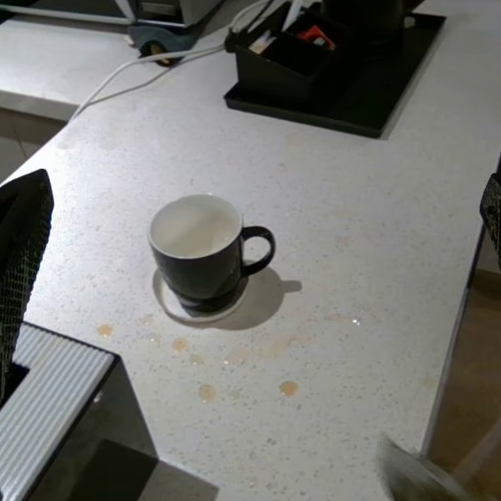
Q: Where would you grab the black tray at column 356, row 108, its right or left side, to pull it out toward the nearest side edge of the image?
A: right
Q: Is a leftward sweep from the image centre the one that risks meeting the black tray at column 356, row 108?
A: no
